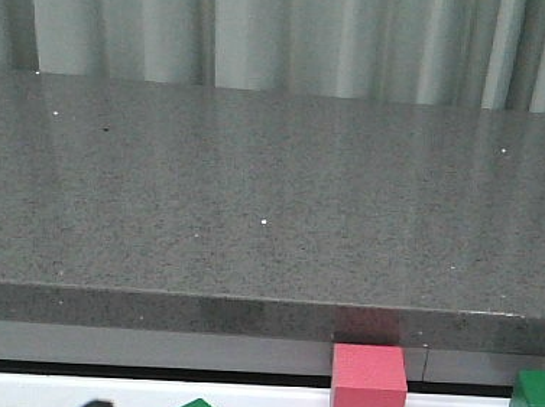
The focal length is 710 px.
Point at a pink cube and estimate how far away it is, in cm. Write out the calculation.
Position in the image: (367, 373)
Edges: (331, 392), (404, 395)
Size in the image = √((404 - 331)² + (395 - 392)²) = 73 px
Actual size ≈ 5.9 cm
Distance = focal length × actual size / size in the image = 710 × 5.9 / 73 = 57.4 cm
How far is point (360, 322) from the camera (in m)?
0.62
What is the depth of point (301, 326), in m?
0.62
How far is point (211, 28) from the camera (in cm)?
113.9
